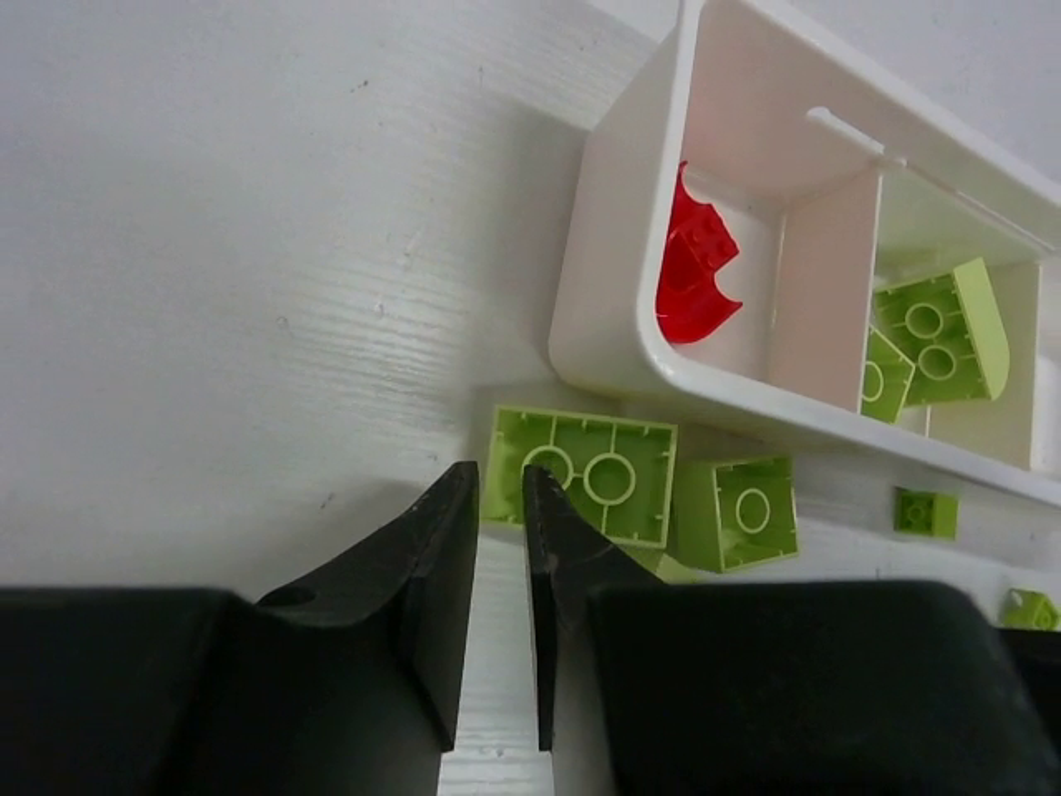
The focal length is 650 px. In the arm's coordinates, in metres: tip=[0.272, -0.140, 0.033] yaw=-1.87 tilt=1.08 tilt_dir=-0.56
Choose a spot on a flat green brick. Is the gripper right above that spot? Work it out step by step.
Flat green brick: pixel (586, 475)
Where the gripper would land: (495, 478)
Gap right in the picture ≈ 0.022 m
Gap up in the picture ≈ 0.000 m
Picture right, in the arm's axes = (cos(yaw), sin(yaw)) = (cos(-1.87), sin(-1.87)) = (-0.295, -0.956)
Picture up, in the arm's axes = (-sin(yaw), cos(yaw)) = (0.956, -0.295)
Move = gap right × picture right + gap up × picture up = 0.022 × (-0.295, -0.956) + 0.000 × (0.956, -0.295) = (-0.006, -0.021) m
Goal = tip + move = (0.272, -0.140) + (-0.006, -0.021) = (0.266, -0.161) m
Distance to move = √((-0.006)² + (-0.021)²) = 0.022 m
Lined up (within 0.02 m)? 0.022 ≥ 0.02, so no
